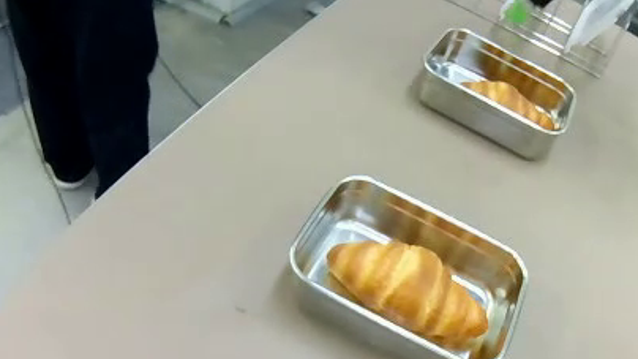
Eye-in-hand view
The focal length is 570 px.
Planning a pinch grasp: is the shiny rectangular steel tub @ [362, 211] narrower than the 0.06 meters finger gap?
Nope
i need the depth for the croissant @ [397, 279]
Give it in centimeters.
I'd say 45.7 centimeters.
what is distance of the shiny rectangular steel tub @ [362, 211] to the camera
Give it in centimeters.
I'd estimate 50.7 centimeters.
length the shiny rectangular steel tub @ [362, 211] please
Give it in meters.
Roughly 0.190 meters at its longest.
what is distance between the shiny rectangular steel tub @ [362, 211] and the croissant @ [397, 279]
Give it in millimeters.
About 79 millimeters, straight-line.
